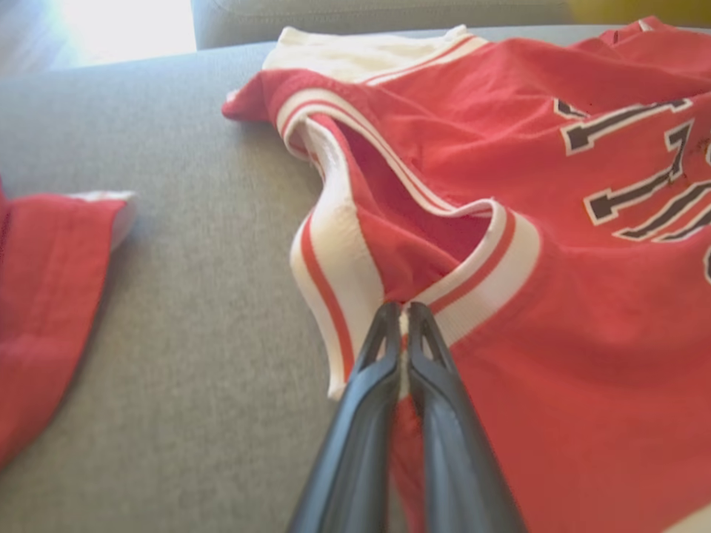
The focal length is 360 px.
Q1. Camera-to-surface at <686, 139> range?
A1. 13.3 centimeters

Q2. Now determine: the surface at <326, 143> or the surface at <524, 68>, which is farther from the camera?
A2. The surface at <524, 68>

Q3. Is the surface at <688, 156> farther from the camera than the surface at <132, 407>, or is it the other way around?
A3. The surface at <688, 156>

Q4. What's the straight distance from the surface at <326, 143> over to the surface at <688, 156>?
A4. 15.7 centimeters

